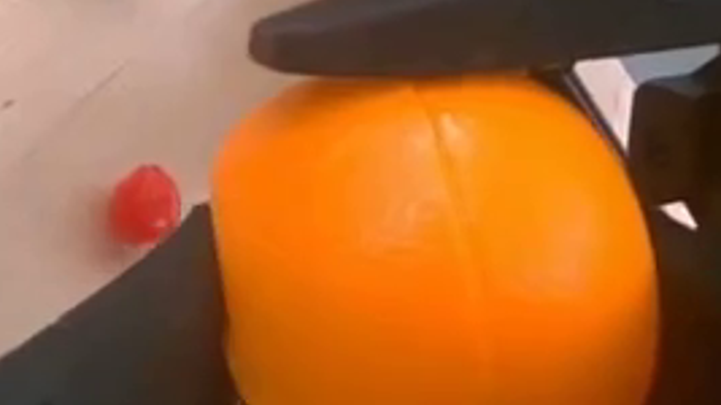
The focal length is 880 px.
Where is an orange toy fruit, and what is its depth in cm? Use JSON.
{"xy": [436, 257], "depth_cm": 8.2}
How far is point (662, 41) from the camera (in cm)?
9.6
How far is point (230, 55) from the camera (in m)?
0.362
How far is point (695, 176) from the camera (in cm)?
14.6
